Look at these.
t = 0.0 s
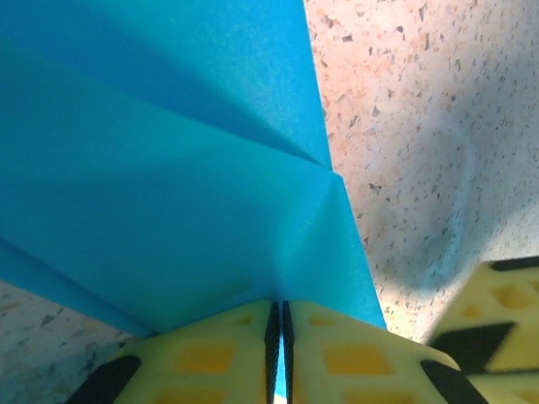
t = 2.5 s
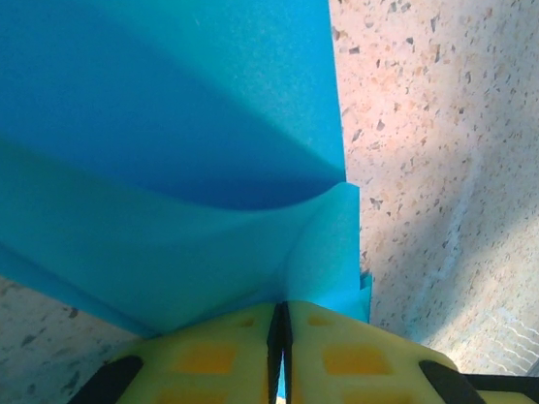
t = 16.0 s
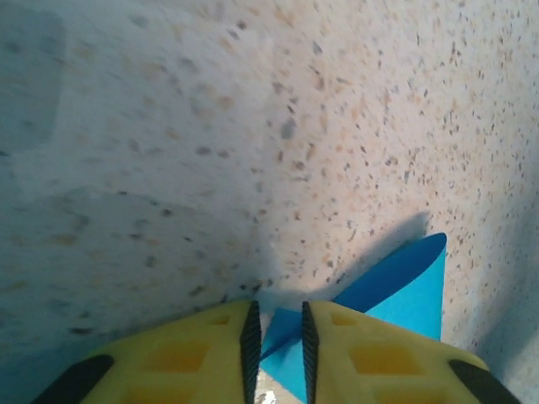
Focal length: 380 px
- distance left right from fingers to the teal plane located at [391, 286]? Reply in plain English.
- From here, 0.035 m right.
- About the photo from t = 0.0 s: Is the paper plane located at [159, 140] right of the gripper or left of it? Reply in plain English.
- Should be left.
